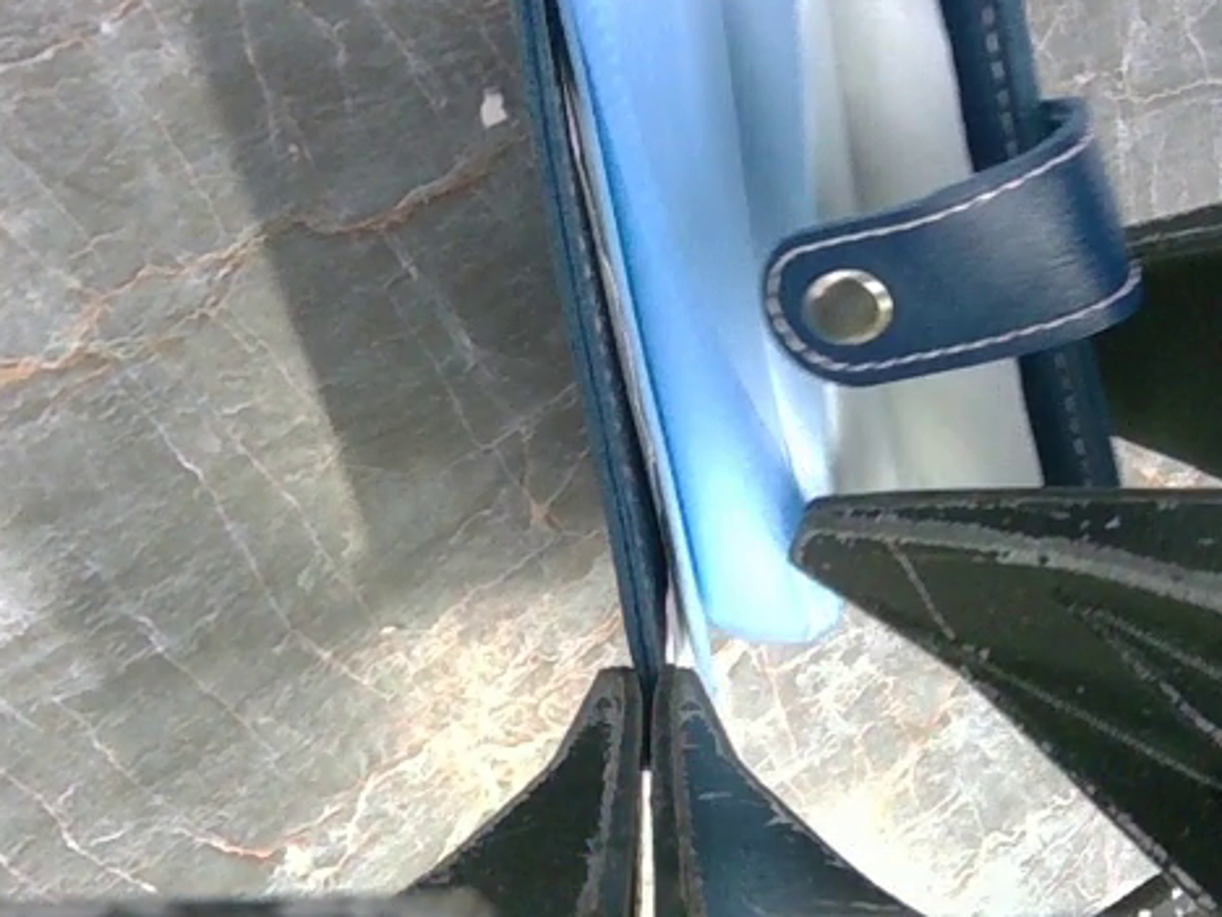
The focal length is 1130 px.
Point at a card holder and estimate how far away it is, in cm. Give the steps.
Position in the image: (849, 270)
Opposite edges: (566, 309), (1112, 200)
Apparent span = √((1112 - 566)² + (309 - 200)²) = 557 px
Actual span ≈ 6.0 cm
Depth = focal length · actual span / apparent span = 1130 · 6.0 / 557 = 12.2 cm
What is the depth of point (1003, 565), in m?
0.12
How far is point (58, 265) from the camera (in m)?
0.15
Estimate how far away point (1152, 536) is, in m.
0.11
